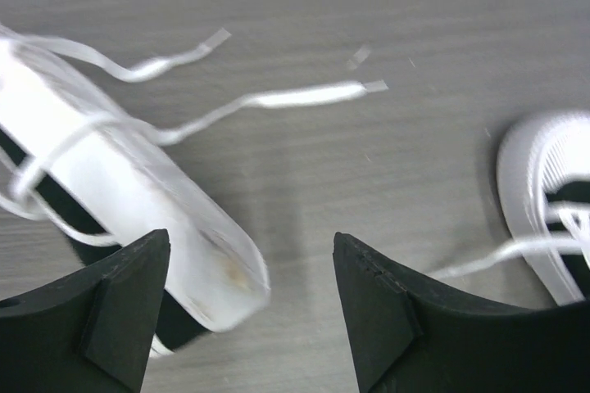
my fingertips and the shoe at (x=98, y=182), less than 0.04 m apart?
no
